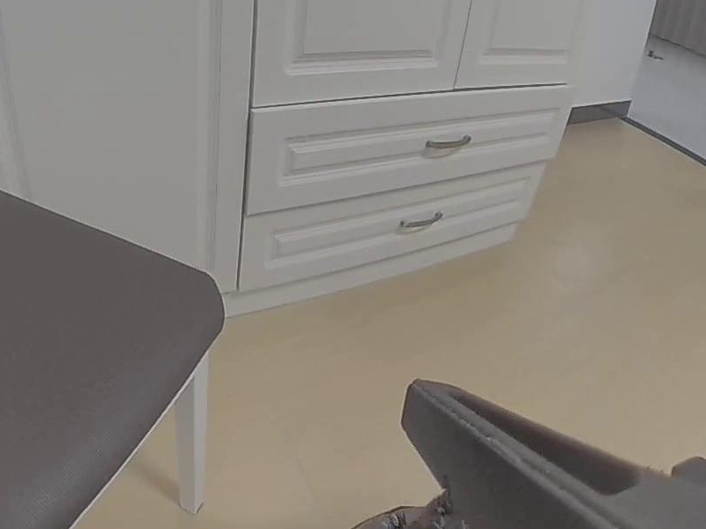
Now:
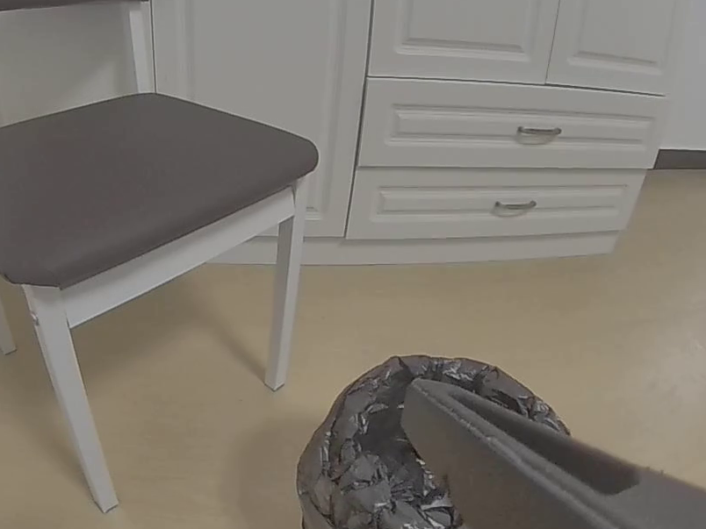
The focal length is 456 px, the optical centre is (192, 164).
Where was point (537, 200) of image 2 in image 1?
[443, 210]
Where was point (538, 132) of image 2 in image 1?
[447, 144]
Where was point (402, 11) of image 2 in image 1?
[293, 21]
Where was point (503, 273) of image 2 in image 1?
[412, 289]
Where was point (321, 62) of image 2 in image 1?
[192, 97]
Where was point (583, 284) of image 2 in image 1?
[494, 285]
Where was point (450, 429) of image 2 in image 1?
on the gripper
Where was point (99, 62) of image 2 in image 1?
out of view
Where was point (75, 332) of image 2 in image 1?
out of view
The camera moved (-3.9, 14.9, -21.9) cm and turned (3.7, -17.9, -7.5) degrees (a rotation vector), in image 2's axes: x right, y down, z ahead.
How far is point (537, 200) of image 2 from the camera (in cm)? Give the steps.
Same point in image 1: (443, 210)
Lens distortion: too large to triangulate
Estimated depth ≈ 89.5 cm
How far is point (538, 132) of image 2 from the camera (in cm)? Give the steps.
Same point in image 1: (447, 144)
Lens distortion: too large to triangulate
Estimated depth ≈ 81.6 cm
